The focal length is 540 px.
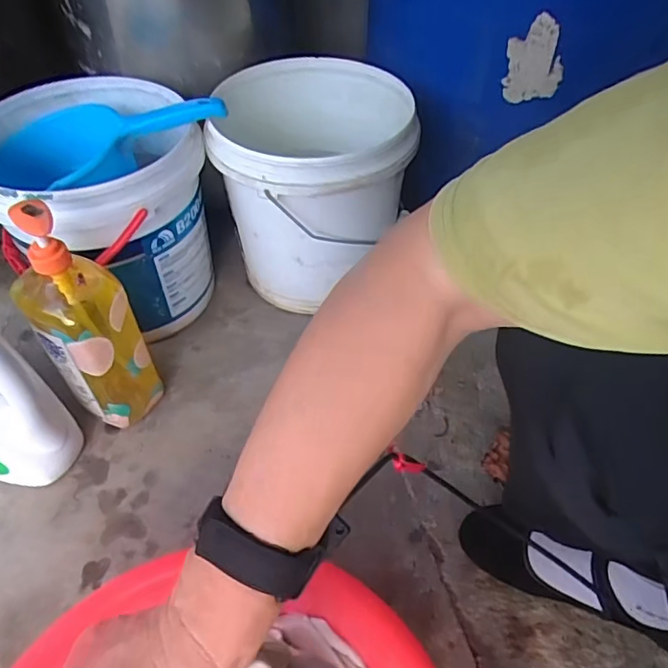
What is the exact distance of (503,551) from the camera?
1.854ft

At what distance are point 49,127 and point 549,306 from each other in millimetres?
699

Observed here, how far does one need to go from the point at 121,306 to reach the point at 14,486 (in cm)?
25.9

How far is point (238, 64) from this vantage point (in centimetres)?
78.7

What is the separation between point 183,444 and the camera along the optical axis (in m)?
0.664

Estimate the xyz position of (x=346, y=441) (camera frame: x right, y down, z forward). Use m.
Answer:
(0.006, 0.054, 0.273)

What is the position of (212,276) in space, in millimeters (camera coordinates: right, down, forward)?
(-188, -90, 845)

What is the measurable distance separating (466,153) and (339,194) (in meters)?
0.267

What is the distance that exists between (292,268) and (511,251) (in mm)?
535

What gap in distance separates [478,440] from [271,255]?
0.359 meters

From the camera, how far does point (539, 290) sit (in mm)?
219

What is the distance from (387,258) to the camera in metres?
0.268

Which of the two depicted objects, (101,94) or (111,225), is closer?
(111,225)

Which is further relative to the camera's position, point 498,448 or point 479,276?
point 498,448

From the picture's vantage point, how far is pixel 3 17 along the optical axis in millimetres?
692

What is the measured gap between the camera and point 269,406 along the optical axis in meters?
0.276

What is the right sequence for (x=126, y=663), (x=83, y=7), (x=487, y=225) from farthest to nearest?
1. (x=83, y=7)
2. (x=126, y=663)
3. (x=487, y=225)

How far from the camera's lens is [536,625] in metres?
0.539

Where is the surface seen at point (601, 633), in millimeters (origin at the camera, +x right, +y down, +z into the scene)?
(265, 297, 538)

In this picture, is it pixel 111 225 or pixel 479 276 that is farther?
pixel 111 225

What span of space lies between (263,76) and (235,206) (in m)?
0.219

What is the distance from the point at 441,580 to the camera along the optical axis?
56.8 centimetres

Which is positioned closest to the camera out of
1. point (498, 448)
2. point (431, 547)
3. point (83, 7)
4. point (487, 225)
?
point (487, 225)
